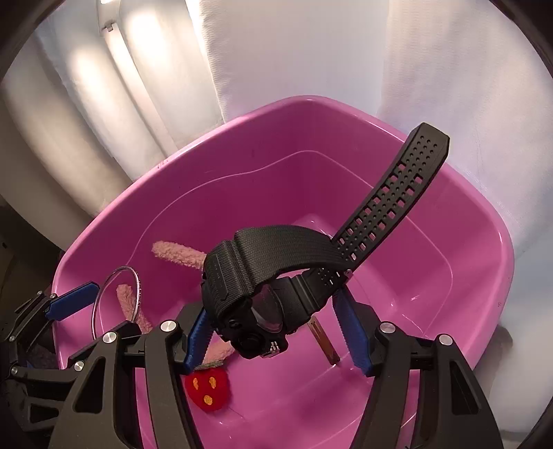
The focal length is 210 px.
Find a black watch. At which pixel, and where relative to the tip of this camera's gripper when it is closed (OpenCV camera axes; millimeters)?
(251,311), offset (-11, -7, -51)

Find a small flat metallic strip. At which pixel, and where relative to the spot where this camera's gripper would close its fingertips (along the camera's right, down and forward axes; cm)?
(325, 341), offset (5.8, 9.4, 10.7)

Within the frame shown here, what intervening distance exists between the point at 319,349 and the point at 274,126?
0.259 m

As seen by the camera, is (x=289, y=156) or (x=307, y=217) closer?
(x=289, y=156)

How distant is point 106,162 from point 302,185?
1.486 ft

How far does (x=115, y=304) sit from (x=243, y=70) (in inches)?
11.27

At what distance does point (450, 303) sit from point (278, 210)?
0.760ft

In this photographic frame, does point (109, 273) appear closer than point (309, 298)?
No

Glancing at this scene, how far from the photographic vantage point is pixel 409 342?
0.061 m

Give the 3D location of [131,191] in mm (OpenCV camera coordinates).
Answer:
(-131, -39, 155)

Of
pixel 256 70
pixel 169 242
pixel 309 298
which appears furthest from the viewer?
pixel 169 242

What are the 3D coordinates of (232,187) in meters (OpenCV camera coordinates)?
(-0.048, -0.051, 0.221)

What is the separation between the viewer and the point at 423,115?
4.45 inches

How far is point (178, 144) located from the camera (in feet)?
1.331

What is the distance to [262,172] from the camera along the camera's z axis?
0.756 ft

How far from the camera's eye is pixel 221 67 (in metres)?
0.134

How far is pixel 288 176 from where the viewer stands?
0.253 m

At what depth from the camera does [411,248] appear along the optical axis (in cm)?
18.4

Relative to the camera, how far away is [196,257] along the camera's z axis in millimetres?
218
